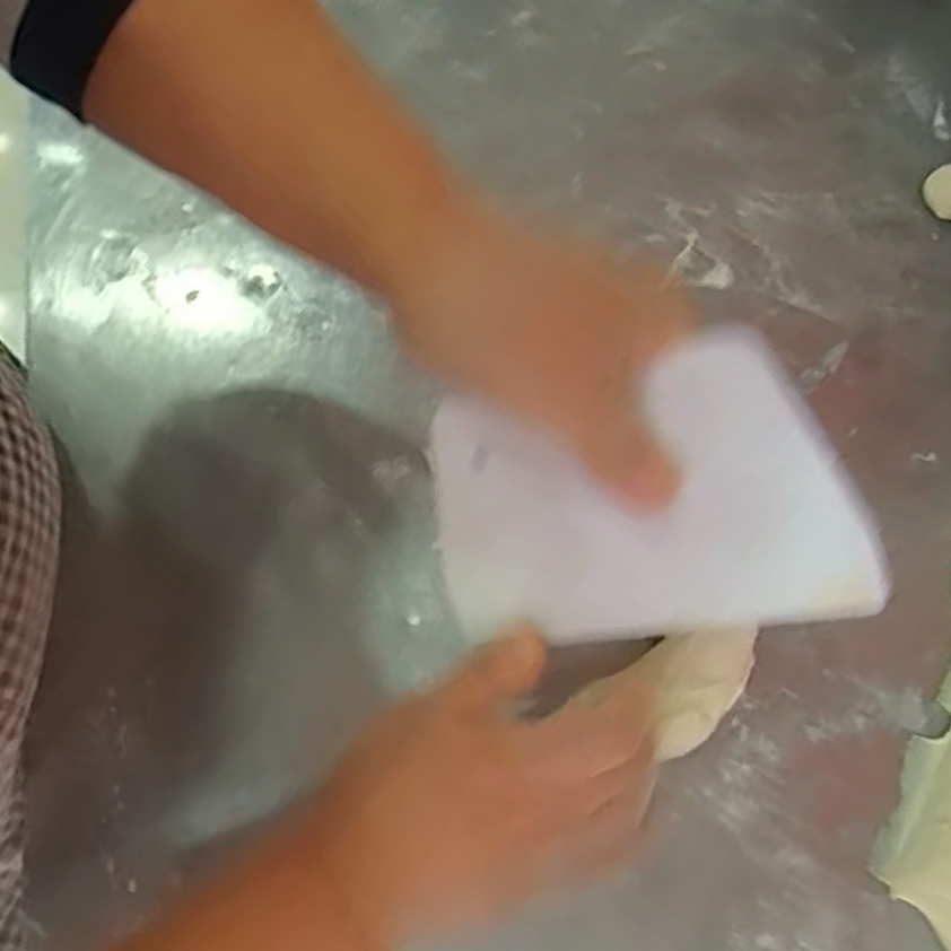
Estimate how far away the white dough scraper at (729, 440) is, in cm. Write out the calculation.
Edge pixels: (437, 533), (878, 533)
True size ≈ 15.0 cm
Apparent size = 878 - 437 = 441 px
Focal length ≈ 900 px
Distance = focal length * true size / apparent size = 900 * 15.0 / 441 = 30.6 cm
